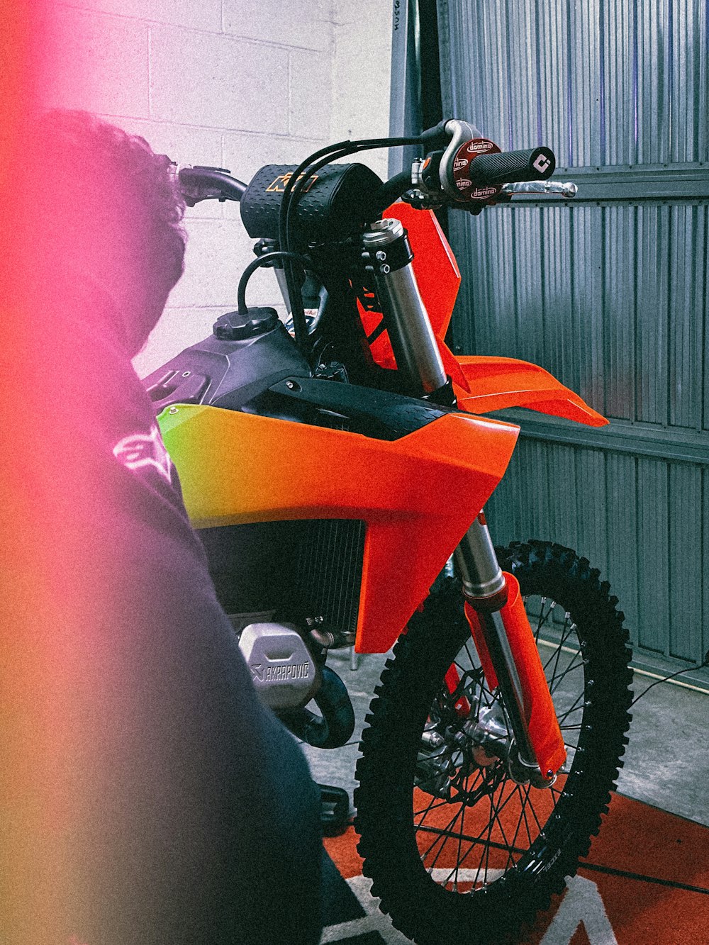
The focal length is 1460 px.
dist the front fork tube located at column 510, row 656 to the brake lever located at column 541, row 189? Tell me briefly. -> 0.79 meters
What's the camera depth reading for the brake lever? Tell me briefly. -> 2.00 meters.
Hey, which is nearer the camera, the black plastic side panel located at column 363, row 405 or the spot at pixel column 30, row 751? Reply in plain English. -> The spot at pixel column 30, row 751, by the look of it.
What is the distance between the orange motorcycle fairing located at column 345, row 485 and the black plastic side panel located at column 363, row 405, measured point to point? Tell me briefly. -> Somewhere around 0.12 meters.
